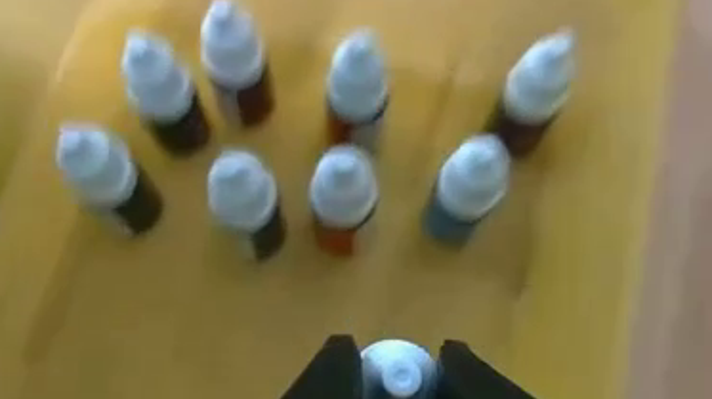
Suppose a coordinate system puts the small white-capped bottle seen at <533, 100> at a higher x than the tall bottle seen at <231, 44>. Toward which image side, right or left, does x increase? right
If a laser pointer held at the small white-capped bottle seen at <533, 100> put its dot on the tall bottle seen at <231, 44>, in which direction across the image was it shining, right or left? left
